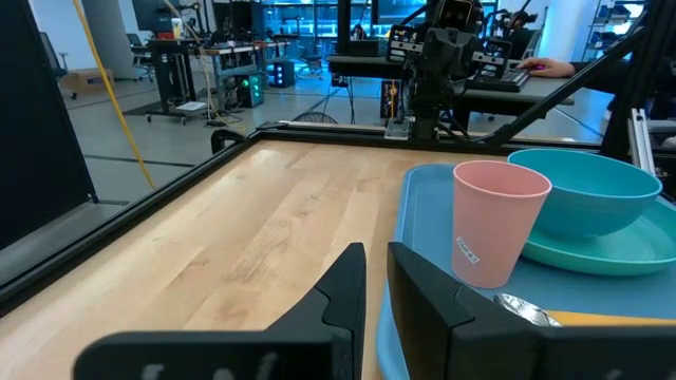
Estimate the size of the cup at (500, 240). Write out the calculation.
Real size ≈ 12.4 cm
Edge pixels: (499, 287), (502, 162)
Size in the image = √((502 − 499)² + (287 − 162)²) = 125 px
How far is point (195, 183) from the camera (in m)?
0.565
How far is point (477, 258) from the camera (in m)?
0.326
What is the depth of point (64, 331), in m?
0.288
